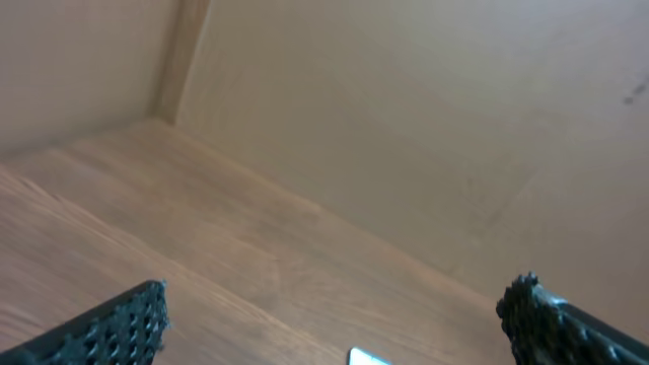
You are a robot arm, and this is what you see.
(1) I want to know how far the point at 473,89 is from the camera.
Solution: ~68.8 centimeters
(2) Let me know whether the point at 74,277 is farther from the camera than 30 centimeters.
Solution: yep
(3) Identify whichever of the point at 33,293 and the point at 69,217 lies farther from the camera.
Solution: the point at 69,217
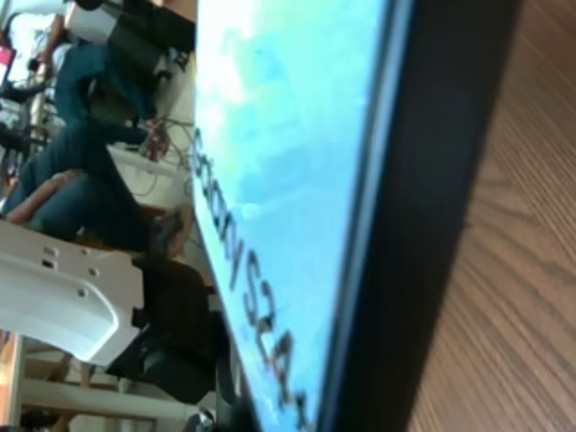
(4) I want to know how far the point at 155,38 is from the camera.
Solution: ~348.5 centimeters
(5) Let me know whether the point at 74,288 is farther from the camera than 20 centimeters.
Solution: yep
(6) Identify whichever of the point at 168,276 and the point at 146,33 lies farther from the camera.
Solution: the point at 146,33
